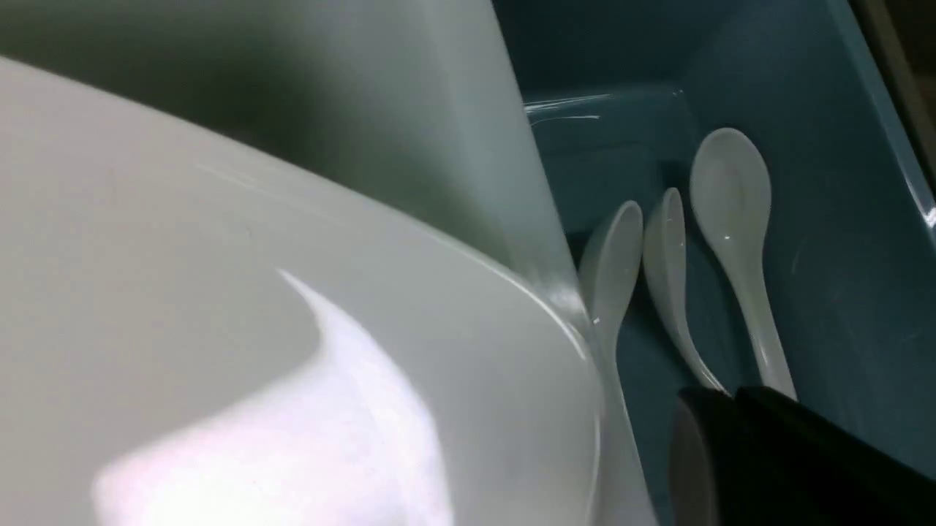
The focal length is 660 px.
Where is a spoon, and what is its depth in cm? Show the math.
Pixel: (664, 238)
Opposite edges: (656, 208), (695, 376)
Apparent size = sqrt((695 - 656)**2 + (376 - 208)**2) = 172 px
Real size ~ 8.4 cm
Depth = focal length * real size / apparent size = 660 * 8.4 / 172 = 32.2 cm
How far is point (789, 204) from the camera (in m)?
0.327
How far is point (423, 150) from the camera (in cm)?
15.0
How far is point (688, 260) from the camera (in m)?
0.337
